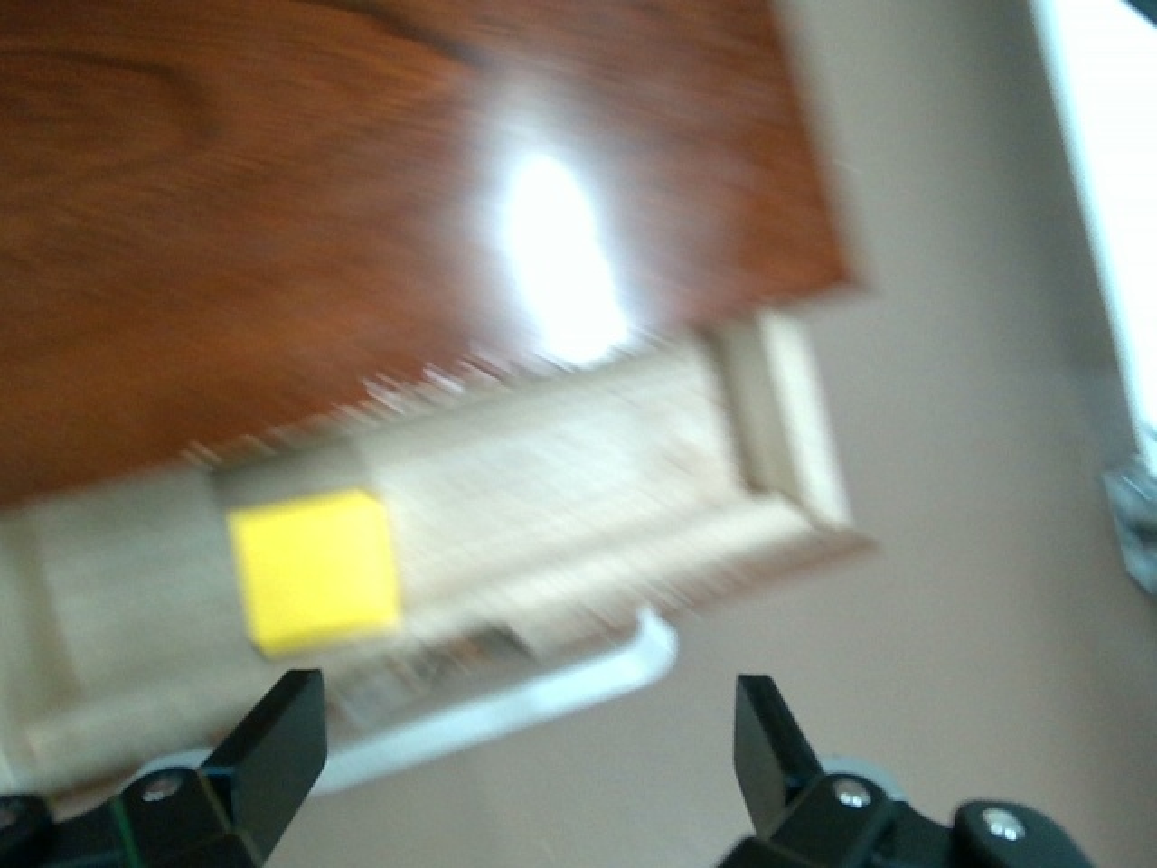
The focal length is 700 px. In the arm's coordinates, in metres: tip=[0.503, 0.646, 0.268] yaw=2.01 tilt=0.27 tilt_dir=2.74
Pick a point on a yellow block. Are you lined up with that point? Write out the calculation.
Yellow block: at (315, 556)
Going straight down, the gripper lands at: (496, 607)
Gap right in the picture ≈ -0.068 m
Gap up in the picture ≈ 0.022 m
Picture right, in the arm's axes = (cos(yaw), sin(yaw)) = (cos(2.01), sin(2.01)) = (-0.425, 0.905)
Picture up, in the arm's axes = (-sin(yaw), cos(yaw)) = (-0.905, -0.425)
Move = gap right · picture right + gap up · picture up = -0.068 · (-0.425, 0.905) + 0.022 · (-0.905, -0.425) = (0.009, -0.071) m
Goal = tip + move = (0.503, 0.646) + (0.009, -0.071) = (0.512, 0.575) m
Length of the move = √(0.009² + (-0.071)²) = 0.072 m
Lined up (within 0.02 m)? 0.072 ≥ 0.02, so no
